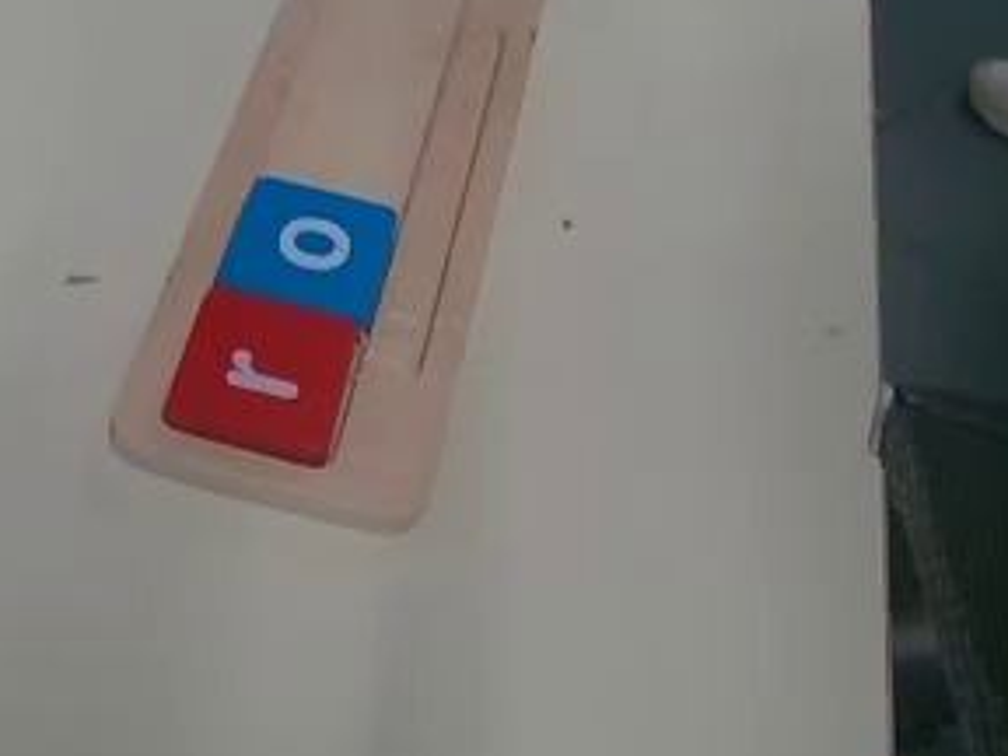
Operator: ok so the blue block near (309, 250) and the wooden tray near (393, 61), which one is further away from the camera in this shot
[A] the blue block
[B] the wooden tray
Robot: [B]
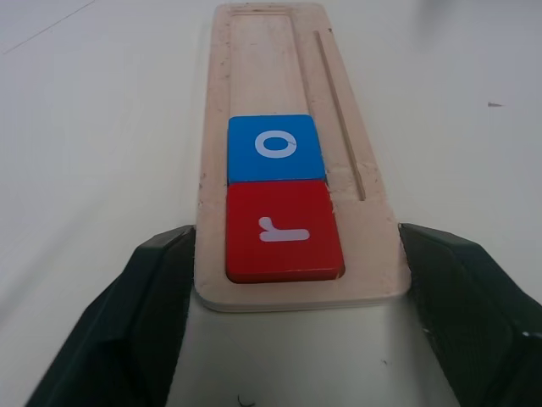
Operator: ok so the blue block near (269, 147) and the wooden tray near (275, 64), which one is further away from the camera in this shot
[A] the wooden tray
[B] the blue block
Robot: [A]
